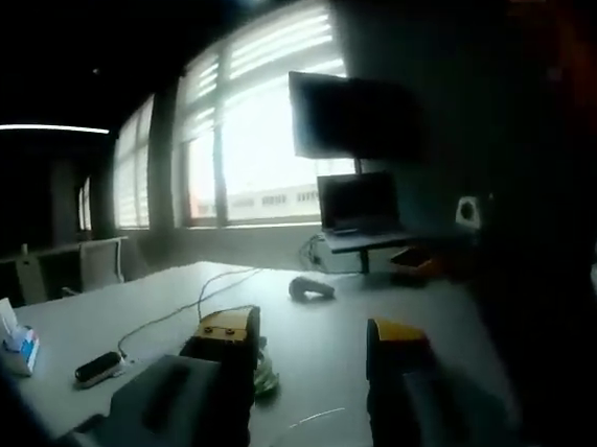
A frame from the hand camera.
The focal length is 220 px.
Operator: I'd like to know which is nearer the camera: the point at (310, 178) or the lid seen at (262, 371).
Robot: The lid seen at (262, 371).
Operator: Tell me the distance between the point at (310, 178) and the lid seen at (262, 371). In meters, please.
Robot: About 1.22m.
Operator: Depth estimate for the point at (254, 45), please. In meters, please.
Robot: About 1.46m.
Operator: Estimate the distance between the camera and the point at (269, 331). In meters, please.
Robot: About 0.43m.
